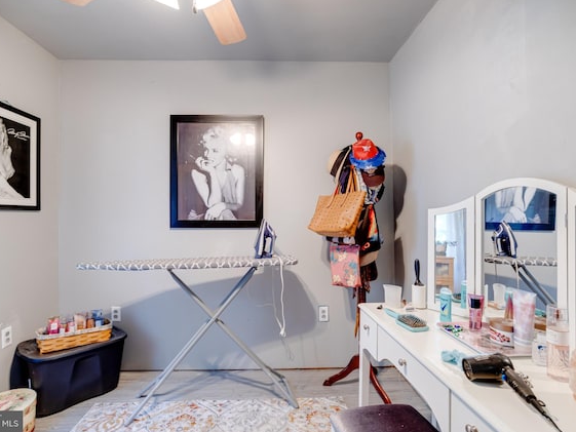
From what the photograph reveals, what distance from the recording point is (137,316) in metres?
2.07

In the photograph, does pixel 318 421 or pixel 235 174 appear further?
pixel 235 174

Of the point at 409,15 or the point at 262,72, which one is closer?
the point at 409,15

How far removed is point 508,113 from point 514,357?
0.93m

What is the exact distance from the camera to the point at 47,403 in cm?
158

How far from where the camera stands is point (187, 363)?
2.07 meters

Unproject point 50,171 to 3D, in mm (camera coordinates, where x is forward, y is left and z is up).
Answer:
(2004, 1791, 333)

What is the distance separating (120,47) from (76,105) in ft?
1.89

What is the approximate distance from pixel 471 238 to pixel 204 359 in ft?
6.43

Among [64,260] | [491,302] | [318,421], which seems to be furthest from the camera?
[64,260]

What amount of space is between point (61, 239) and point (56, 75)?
1.27 metres

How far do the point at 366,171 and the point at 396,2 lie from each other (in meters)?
0.97

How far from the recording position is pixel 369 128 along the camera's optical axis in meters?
2.19

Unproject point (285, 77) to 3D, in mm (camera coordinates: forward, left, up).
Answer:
(2148, 20, 1093)

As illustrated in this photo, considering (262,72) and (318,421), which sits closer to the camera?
(318,421)

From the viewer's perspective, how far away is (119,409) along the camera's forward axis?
5.35 feet

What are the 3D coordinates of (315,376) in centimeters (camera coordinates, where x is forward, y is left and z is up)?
(203, -20, -118)

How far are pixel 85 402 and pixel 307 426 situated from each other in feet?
4.58

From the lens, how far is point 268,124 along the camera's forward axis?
2136mm

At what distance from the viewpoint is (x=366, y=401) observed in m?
1.38

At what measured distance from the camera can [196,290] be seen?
2.10 meters

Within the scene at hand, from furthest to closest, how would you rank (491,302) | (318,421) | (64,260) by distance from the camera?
(64,260) → (318,421) → (491,302)

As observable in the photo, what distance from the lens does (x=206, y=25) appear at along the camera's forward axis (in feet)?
5.67
